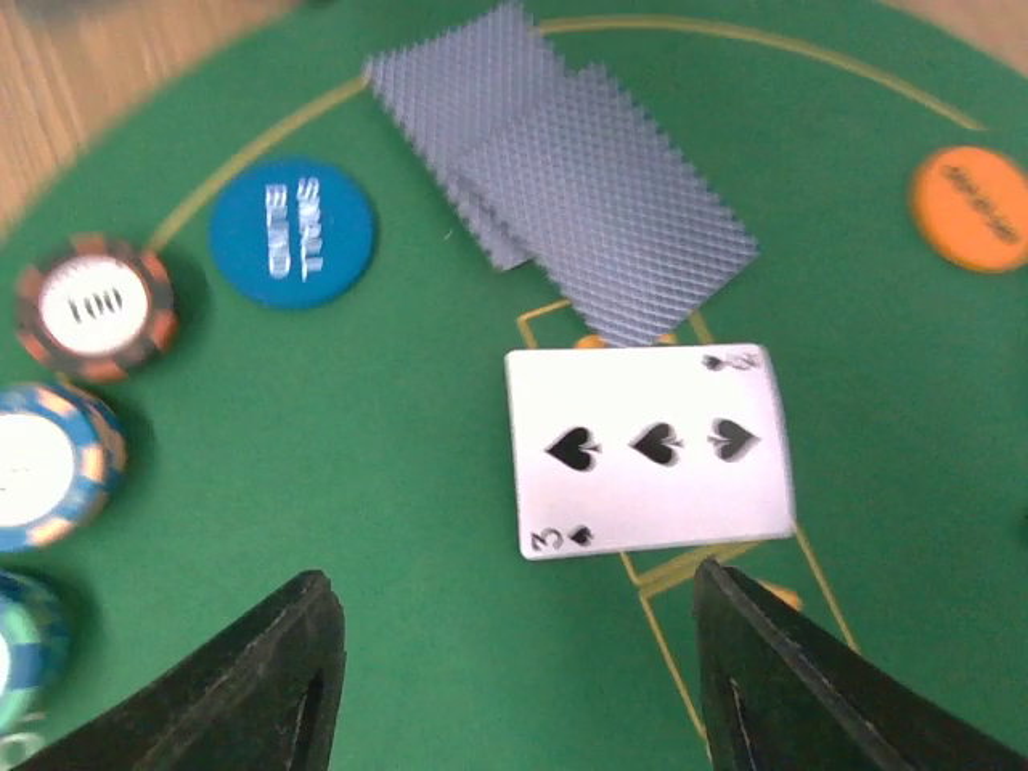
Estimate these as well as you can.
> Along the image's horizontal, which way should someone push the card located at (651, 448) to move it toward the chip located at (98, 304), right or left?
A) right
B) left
B
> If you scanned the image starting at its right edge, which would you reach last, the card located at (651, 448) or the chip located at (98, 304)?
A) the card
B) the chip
B
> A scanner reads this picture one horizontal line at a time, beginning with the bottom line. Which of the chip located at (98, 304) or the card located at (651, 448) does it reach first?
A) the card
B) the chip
A
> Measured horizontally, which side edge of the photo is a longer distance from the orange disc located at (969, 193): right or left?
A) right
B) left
B
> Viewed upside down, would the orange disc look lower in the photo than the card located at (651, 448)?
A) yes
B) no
A
